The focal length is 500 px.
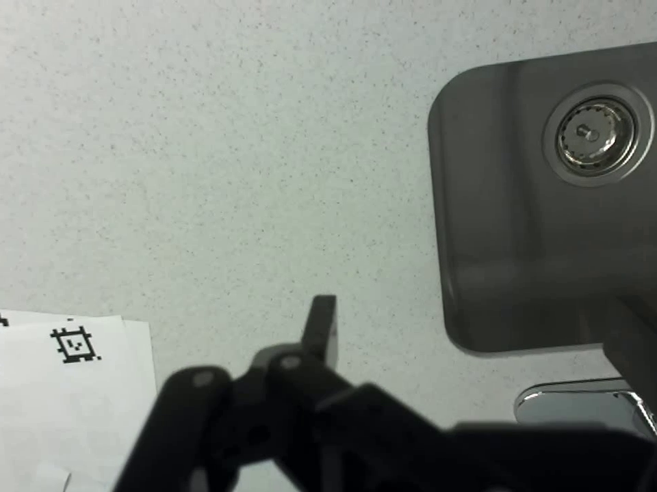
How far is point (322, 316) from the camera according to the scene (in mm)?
141

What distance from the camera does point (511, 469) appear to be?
0.270ft

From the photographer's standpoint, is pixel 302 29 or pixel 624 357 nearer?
pixel 624 357

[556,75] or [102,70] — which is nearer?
[102,70]

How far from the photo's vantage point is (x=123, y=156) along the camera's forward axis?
1.402ft

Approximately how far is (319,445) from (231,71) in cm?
34.4

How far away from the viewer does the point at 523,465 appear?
0.084 metres

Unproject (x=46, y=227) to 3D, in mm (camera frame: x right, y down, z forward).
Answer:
(-246, -16, 464)

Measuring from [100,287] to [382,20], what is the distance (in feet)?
1.124

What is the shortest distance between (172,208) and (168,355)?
6.16 inches

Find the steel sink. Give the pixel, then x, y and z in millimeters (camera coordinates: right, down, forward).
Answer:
[519, 219], at (225, -32, 572)

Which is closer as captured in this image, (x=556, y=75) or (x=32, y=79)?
(x=32, y=79)

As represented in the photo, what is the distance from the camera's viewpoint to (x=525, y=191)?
22.06 inches

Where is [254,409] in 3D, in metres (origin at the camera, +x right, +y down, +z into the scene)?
(-0.016, 0.036, 0.113)

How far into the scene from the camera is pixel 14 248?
0.477 m

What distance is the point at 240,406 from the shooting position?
4.39 inches

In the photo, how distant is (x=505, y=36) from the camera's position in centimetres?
35.4

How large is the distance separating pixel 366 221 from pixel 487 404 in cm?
23.0
